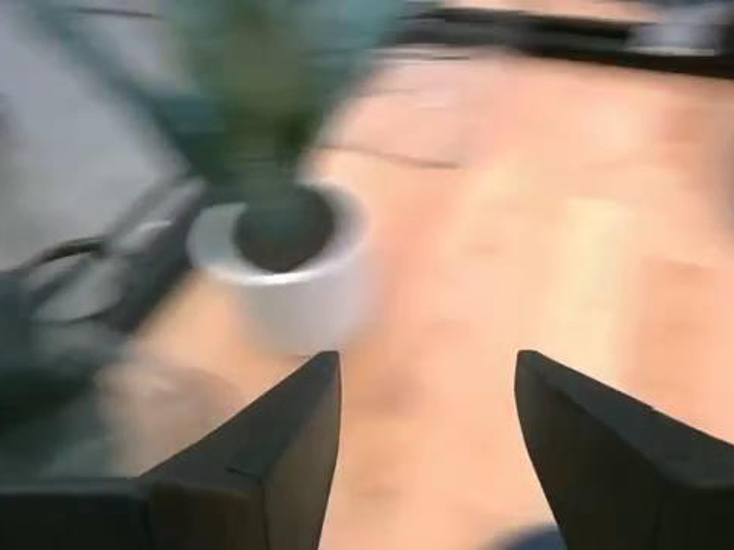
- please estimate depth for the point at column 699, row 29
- 51.5 centimeters
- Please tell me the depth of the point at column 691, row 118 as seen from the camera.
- 45.1 centimeters
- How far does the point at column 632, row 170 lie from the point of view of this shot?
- 40.8 centimeters
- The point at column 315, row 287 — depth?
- 27.6 centimeters
